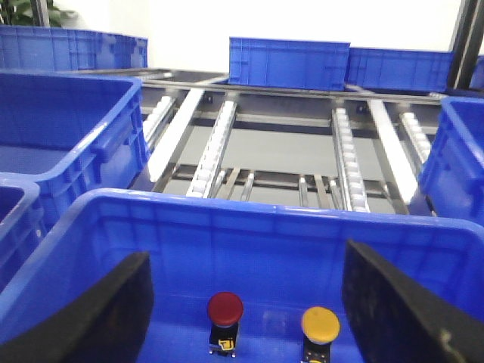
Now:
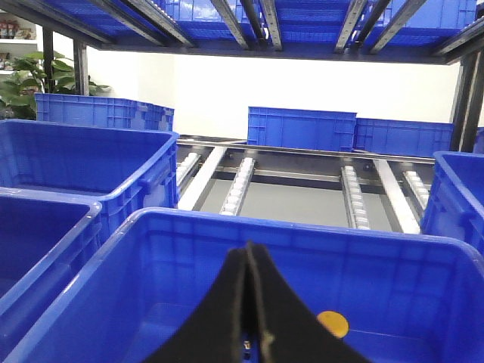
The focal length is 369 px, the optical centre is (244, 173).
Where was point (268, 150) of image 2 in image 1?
[251, 92]
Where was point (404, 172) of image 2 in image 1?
[400, 114]
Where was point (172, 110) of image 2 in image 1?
[145, 40]
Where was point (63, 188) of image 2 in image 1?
[15, 146]
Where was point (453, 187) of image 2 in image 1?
[462, 144]
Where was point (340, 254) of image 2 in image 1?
[332, 240]
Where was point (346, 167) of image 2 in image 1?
[338, 110]
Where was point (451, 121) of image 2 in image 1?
[451, 48]
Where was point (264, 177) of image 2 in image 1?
[247, 123]
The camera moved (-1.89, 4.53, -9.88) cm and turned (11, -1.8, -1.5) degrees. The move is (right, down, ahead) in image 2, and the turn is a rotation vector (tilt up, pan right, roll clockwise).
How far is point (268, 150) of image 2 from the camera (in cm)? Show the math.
Match in image 1: (251, 92)
Lens distortion: small
Corrected for the turn = (251, 92) rotated by (-11, 1.8, 1.5) degrees = (264, 164)
Disparity in y = 164 - 150 = 14 px
Pixels from centre = 164 - 173 = -9 px
Depth = (focal length * move down - pixels from centre * move ahead) / disparity = (369 * 4.53 - (-9) * (-9.88)) / 14 = (1671.57 - 88.92) / 14 = 1582.65 / 14 = 113.0 cm
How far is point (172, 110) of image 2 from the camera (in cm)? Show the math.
Match in image 1: (145, 40)
Lens distortion: small
Corrected for the turn = (145, 40) rotated by (-11, 1.8, 1.5) degrees = (164, 114)
Disparity in x = 164 - 172 = -8 px, too small to triangulate
Depth ~ 203.7 cm
